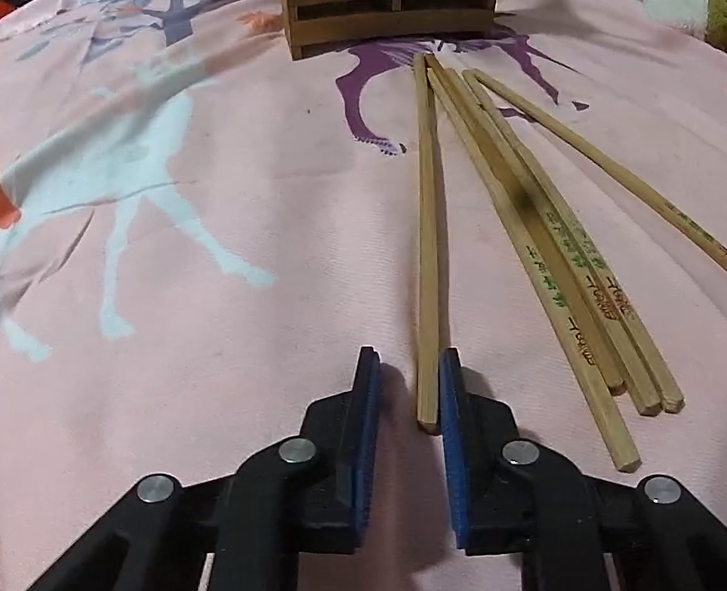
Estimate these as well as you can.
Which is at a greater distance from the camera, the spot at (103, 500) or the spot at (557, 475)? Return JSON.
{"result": "spot at (103, 500)"}
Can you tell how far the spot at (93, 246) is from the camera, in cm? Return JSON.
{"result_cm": 16.2}
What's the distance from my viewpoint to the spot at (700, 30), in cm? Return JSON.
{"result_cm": 27.1}
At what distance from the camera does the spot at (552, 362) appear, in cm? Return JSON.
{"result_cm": 12.8}
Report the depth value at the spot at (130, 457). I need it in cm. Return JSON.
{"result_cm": 11.3}
